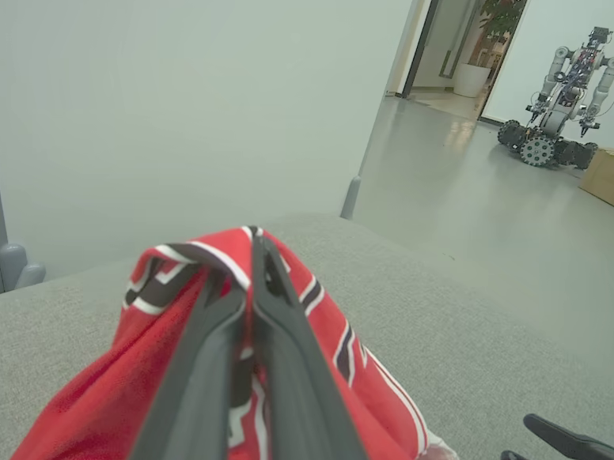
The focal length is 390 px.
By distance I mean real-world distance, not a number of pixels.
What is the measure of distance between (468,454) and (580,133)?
3.068 m

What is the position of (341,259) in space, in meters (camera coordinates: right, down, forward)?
(0.042, 0.038, 0.513)

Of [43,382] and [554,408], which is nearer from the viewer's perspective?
[43,382]

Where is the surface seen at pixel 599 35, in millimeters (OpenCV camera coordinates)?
(1768, -1186, 2599)

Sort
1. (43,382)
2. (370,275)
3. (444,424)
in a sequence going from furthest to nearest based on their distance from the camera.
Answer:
(370,275), (444,424), (43,382)

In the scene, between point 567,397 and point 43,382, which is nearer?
point 43,382

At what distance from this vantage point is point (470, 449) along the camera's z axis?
316mm

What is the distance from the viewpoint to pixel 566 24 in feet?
9.329

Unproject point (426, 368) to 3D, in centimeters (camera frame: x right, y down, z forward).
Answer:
(10.8, 12.8, 37.8)

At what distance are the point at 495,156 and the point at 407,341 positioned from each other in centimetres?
272.8

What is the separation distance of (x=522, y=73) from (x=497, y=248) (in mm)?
2198

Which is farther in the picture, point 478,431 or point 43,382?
point 478,431

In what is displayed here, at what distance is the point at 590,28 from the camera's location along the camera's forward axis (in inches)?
107.86

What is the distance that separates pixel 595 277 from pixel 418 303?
54.58 inches

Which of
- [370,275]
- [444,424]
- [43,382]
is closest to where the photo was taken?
[43,382]

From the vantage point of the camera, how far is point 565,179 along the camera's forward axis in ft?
8.586

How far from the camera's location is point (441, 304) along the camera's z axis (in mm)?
484

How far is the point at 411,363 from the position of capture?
0.377m

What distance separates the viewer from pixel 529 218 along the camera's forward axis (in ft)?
6.263

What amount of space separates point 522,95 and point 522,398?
3305mm

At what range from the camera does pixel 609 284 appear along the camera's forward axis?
1517mm

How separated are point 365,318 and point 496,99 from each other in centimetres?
344.0

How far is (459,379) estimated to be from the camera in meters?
0.380
